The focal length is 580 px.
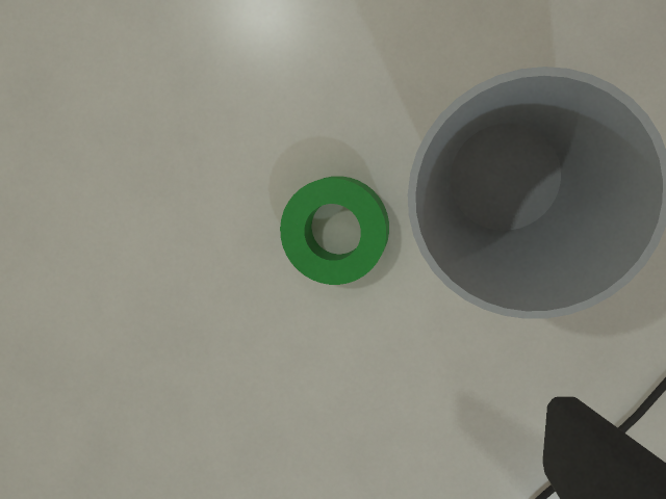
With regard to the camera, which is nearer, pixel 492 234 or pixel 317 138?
pixel 492 234

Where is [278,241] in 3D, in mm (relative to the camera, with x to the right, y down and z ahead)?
(-33, -5, 350)

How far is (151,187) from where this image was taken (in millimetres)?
359

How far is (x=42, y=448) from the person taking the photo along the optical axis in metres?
0.412

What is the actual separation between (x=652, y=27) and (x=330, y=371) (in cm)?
25.7

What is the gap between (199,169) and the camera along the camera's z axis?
351mm

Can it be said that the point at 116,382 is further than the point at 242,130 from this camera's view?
Yes

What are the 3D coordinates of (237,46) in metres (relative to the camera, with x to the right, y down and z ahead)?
(-0.054, -0.116, 0.333)

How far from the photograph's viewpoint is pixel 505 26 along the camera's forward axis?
1.000 feet

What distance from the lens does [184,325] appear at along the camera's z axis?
372mm

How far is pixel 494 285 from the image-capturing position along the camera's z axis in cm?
24.0

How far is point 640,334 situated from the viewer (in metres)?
0.321

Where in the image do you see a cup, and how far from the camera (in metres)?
(539, 192), 0.313 metres

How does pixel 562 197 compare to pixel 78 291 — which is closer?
pixel 562 197

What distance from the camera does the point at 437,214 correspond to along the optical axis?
262 mm

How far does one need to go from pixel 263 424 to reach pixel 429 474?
0.109 meters

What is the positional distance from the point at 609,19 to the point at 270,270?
0.750 feet

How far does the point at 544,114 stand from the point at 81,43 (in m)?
0.269
